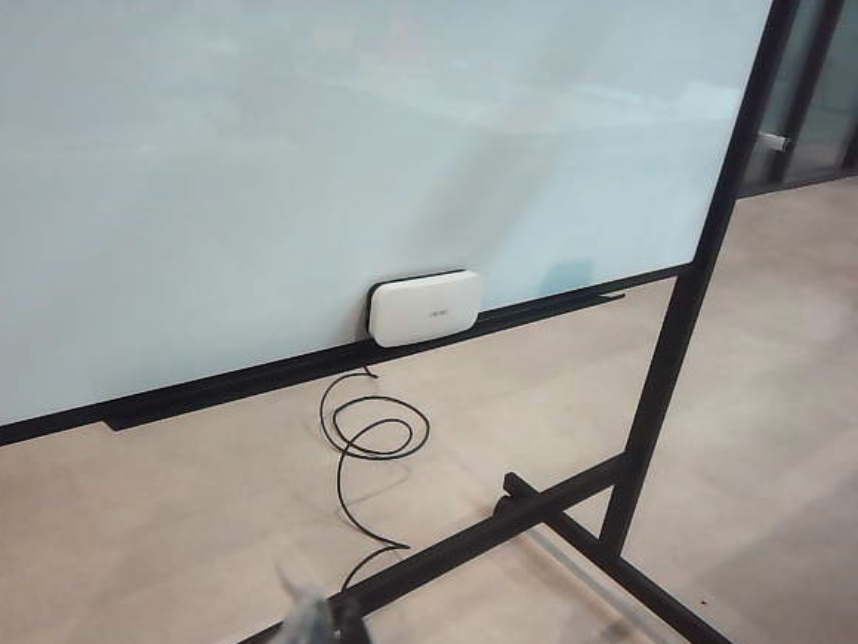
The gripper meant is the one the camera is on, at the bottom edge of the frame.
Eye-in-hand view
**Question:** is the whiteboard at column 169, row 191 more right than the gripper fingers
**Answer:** no

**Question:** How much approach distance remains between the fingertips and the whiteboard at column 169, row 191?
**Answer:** Looks like 413 mm.

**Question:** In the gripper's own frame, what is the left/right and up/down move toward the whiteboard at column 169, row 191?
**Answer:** It's 158 mm to the left and 51 mm down.

